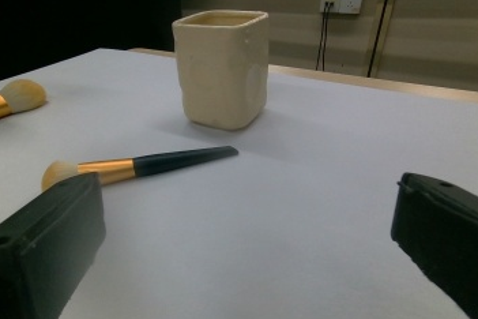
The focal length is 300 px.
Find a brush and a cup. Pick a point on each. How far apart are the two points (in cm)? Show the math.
Brush: at (121, 169), depth ≈ 25.9 cm
Cup: at (221, 36), depth ≈ 26.4 cm
Difference across the image ≈ 14.7 cm
Depth difference = 26.4 - 25.9 = 0.5 cm
Straight-line distance = sqrt(difference across the image^2 + depth difference^2) = sqrt(14.7^2 + 0.5^2) = 14.7 cm
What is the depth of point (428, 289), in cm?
16.7
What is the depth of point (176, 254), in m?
0.20
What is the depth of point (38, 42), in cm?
93.1
